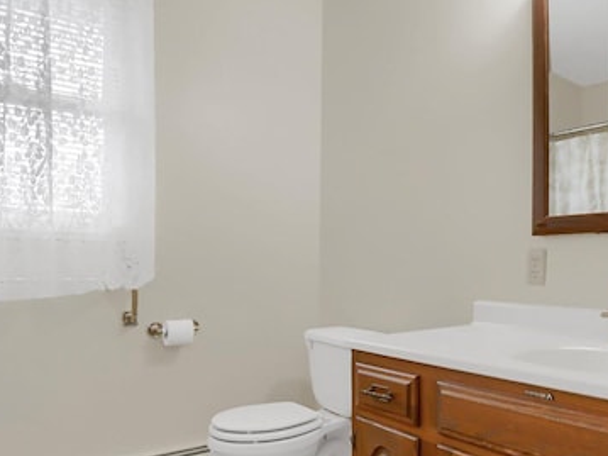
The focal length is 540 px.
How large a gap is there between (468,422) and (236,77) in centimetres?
197

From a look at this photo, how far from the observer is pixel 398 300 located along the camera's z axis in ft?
7.30

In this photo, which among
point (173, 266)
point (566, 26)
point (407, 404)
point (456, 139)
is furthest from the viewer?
point (173, 266)

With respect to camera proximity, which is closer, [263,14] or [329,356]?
[329,356]

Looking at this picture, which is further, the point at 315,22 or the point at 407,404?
the point at 315,22

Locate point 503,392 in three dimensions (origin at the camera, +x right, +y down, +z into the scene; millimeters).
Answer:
(429, 352, 1087)

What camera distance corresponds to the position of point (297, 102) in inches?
109

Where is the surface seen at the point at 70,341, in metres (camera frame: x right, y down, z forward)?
(-0.89, 0.45, 2.22)

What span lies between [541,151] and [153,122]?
1.51 meters

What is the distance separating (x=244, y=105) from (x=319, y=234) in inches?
27.8

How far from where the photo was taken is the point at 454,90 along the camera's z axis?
202 centimetres

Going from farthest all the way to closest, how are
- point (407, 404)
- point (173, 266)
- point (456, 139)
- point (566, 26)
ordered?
point (173, 266) > point (456, 139) > point (566, 26) > point (407, 404)

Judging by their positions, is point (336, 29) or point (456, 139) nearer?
point (456, 139)

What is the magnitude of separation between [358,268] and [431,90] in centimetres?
85

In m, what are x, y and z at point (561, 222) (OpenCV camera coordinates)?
(0.80, -0.02, 1.58)

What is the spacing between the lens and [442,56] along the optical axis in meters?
2.08

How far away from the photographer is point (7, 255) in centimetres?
201

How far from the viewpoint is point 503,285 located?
1765mm

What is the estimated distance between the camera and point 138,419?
7.64 ft

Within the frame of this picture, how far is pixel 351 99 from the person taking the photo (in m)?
2.60

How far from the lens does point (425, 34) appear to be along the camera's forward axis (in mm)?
2167

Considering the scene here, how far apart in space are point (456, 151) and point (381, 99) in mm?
534

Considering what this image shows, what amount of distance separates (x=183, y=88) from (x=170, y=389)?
4.25 ft
